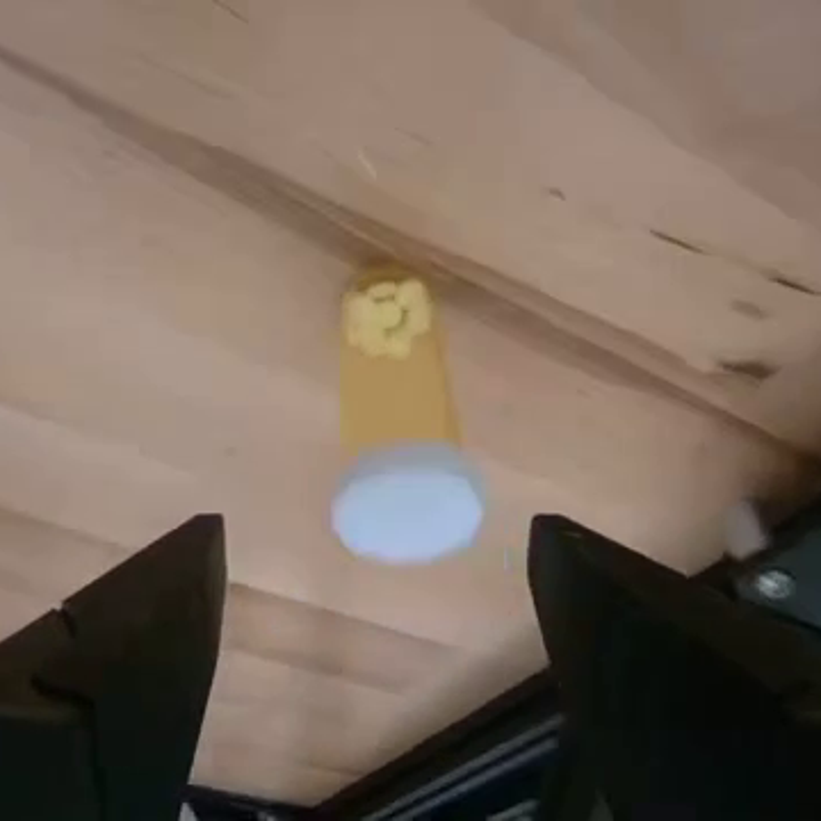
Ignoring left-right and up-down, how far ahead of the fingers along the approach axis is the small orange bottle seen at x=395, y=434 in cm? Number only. 2.4
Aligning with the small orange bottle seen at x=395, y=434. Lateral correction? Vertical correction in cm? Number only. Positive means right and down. +0.4, -0.8
